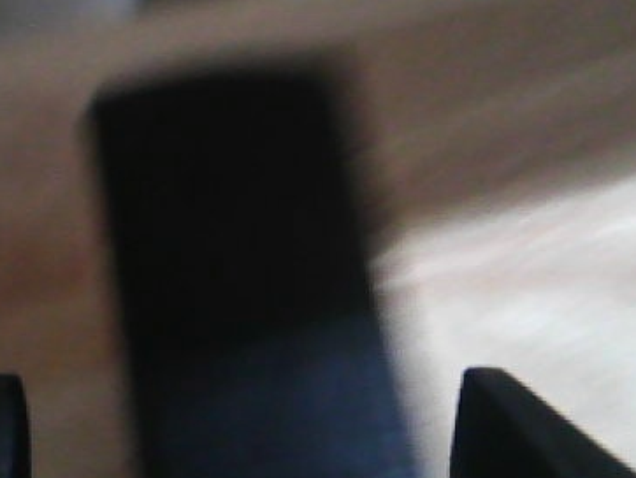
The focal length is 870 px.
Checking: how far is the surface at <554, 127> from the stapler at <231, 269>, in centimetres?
About 13.3 centimetres.
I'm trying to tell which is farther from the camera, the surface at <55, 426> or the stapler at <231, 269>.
The surface at <55, 426>.
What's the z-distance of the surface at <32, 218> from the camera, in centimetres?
About 20.0 centimetres.
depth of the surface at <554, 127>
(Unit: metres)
About 0.222 metres.
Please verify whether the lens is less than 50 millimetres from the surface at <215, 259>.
Nope.
